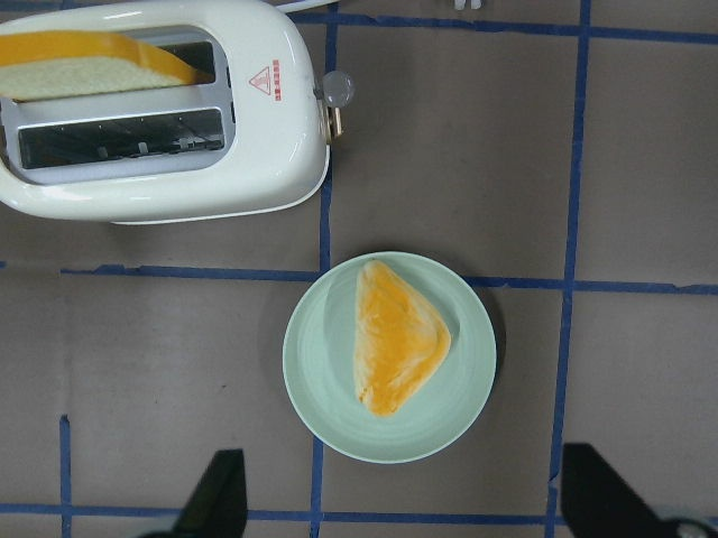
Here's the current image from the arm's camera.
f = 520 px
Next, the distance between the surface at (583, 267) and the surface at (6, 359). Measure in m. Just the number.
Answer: 0.565
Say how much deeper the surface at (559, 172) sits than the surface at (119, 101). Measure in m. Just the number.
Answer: 0.170
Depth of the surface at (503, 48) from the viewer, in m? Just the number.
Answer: 0.488
